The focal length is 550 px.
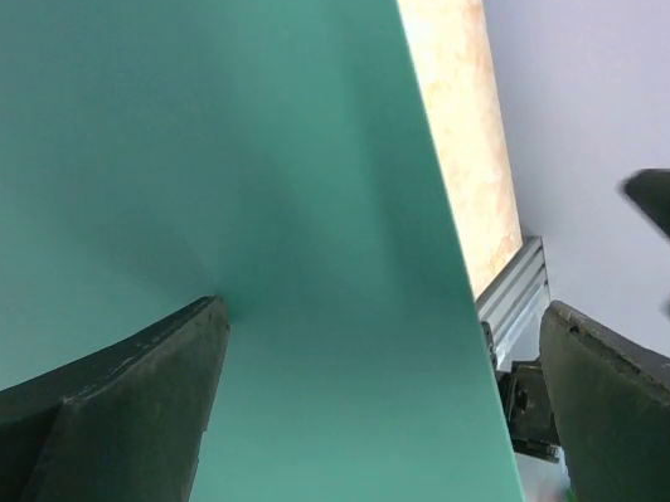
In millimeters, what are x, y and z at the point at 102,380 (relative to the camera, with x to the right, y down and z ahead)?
(-38, 21, 92)

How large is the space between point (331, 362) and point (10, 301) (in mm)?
94

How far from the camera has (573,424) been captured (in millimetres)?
119

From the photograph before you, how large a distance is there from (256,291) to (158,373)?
40mm

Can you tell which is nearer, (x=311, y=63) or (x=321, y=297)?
(x=311, y=63)

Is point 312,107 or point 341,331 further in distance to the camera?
point 341,331

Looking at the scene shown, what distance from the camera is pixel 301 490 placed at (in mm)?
167

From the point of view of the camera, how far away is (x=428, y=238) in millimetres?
133

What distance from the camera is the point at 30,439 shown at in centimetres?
7.2

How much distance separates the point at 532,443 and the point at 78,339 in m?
0.440

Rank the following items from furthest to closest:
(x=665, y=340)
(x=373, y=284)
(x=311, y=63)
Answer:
(x=665, y=340) → (x=373, y=284) → (x=311, y=63)

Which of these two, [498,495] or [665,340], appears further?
[665,340]

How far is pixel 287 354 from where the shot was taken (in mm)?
151

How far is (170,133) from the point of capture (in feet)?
0.432

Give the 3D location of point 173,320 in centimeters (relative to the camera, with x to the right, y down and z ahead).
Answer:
(-3.6, 1.6, 12.7)

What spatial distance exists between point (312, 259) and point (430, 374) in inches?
1.75

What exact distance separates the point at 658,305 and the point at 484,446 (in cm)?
71.5

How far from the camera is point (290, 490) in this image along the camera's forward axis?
168 mm

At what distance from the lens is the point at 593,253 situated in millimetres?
758

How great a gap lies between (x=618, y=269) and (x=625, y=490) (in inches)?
29.23

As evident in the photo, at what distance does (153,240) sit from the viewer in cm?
14.4

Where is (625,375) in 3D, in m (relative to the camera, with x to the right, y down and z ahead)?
(0.052, 0.022, 0.093)

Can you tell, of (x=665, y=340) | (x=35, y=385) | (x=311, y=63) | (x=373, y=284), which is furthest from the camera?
(x=665, y=340)
